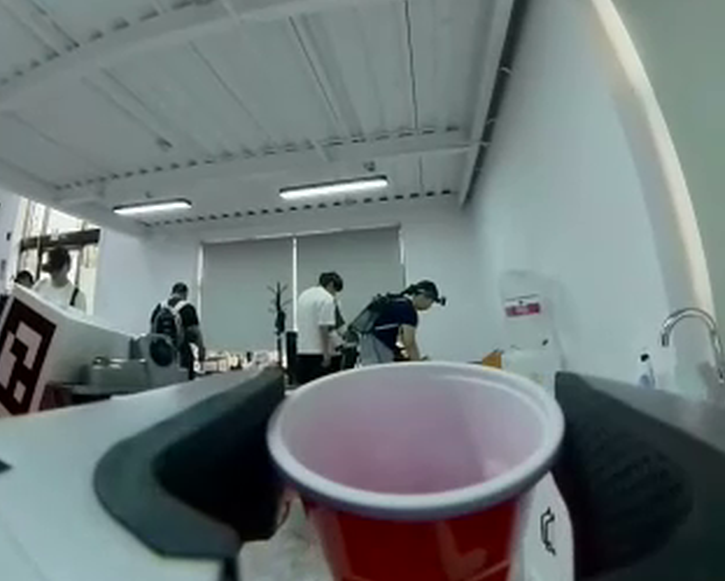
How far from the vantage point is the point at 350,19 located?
5.618 ft

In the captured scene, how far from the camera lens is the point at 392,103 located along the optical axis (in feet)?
8.684

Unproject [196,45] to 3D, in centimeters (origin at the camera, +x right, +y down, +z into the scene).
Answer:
(-114.5, -151.6, 185.4)

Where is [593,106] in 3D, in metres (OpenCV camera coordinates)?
(0.875, -0.666, 1.027)

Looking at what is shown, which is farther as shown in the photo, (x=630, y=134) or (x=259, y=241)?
(x=259, y=241)

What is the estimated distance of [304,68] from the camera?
2166 mm

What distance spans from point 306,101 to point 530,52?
1.792m

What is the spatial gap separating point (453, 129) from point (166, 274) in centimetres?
450.5

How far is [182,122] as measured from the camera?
2773 mm

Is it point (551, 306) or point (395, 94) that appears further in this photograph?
point (395, 94)

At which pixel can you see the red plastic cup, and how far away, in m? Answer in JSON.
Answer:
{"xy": [413, 509], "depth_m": 0.059}

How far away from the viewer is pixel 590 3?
35.77 inches

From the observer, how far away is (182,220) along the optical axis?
198.07 inches

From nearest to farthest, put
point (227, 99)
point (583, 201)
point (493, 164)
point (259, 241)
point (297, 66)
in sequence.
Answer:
point (583, 201) < point (297, 66) < point (227, 99) < point (493, 164) < point (259, 241)

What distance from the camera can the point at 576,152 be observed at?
1.262 meters

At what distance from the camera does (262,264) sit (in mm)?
4953

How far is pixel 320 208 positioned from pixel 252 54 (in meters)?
2.726

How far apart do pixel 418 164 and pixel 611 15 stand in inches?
115.60
